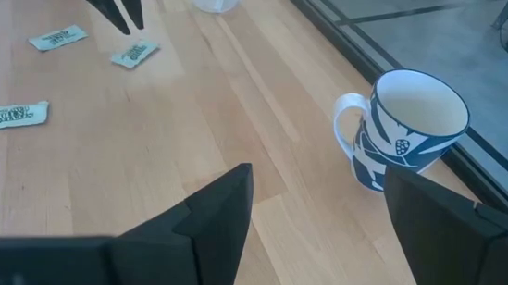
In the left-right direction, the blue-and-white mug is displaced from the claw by 11.8 cm to the right.
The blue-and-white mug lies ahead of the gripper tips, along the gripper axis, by 19.7 cm.
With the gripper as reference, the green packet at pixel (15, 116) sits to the left.
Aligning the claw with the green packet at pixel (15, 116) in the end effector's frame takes 30.0 cm to the left and 3.5 cm down.
